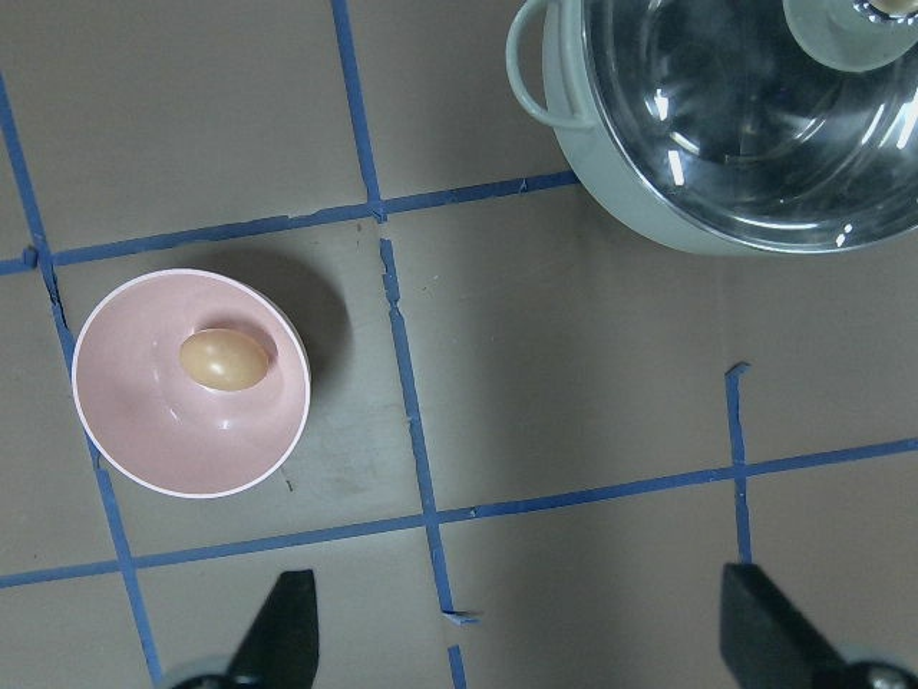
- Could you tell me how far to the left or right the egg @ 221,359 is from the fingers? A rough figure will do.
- 18 cm left
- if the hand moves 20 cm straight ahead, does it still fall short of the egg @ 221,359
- yes
